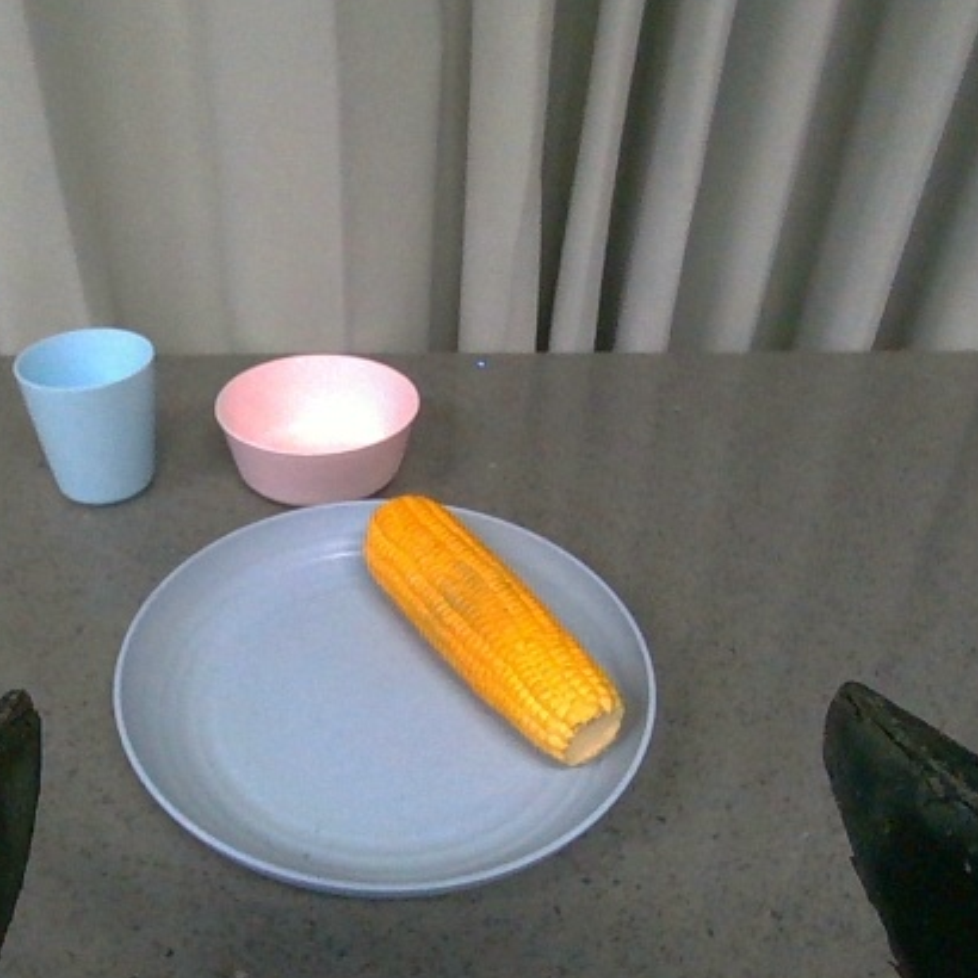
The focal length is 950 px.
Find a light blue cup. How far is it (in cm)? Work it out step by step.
Pixel: (67, 363)
Edges: (84, 330), (84, 502)
Apparent span = 502 - 330 = 172 px
Physical span: about 10.4 cm
Depth = focal length * physical span / apparent span = 950 * 10.4 / 172 = 57.4 cm
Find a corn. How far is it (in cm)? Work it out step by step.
Pixel: (471, 607)
Edges: (452, 667), (530, 589)
Apparent span = sqrt((530 - 452)^2 + (667 - 589)^2) = 110 px
Physical span: about 4.7 cm
Depth = focal length * physical span / apparent span = 950 * 4.7 / 110 = 40.6 cm
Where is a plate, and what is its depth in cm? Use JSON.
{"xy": [294, 726], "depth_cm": 40.6}
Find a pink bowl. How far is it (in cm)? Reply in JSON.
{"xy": [316, 423], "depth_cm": 61.9}
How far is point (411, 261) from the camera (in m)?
0.70
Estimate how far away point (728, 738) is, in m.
0.41
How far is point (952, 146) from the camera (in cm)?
64.5
